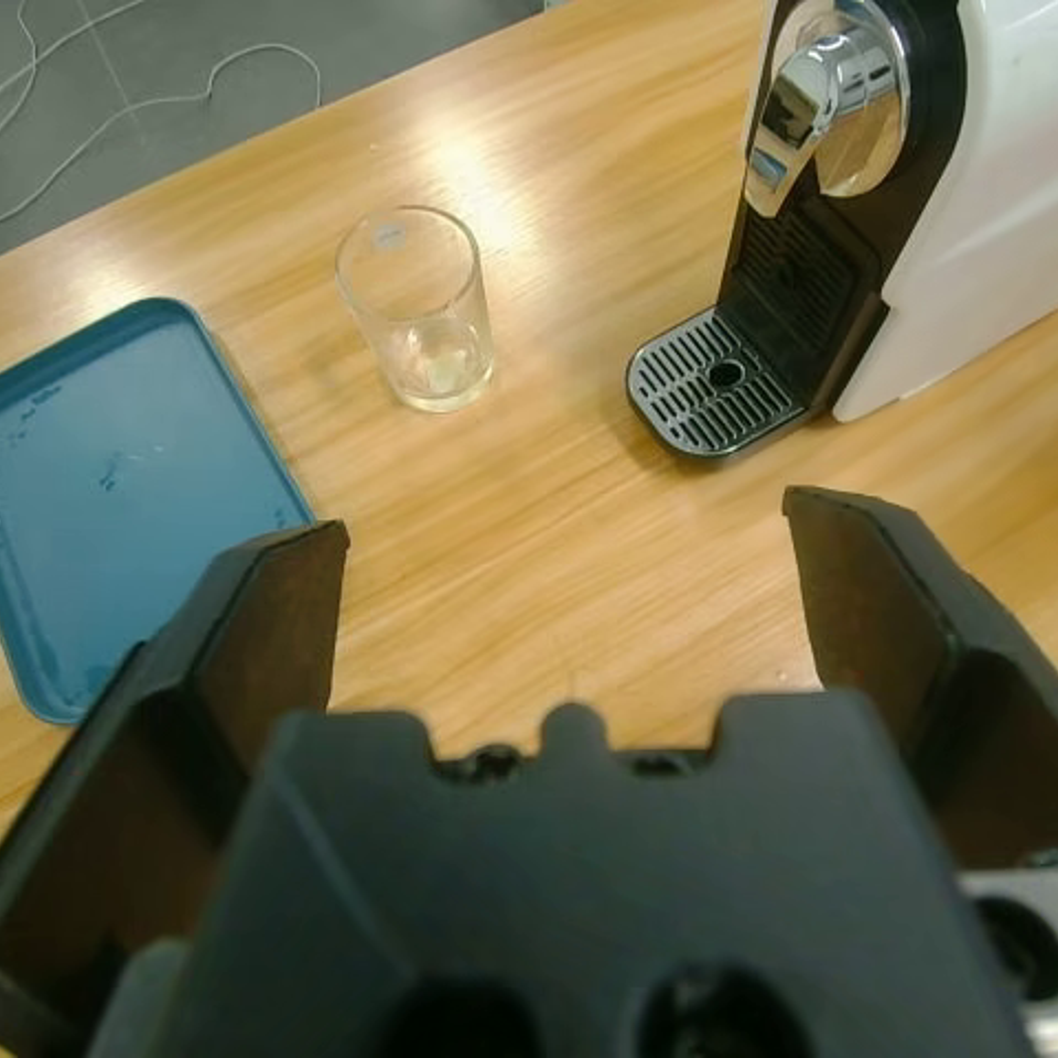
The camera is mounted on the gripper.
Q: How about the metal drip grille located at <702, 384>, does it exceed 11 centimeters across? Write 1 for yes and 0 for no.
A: 0
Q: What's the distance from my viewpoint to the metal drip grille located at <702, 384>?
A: Depth: 35.9 centimeters.
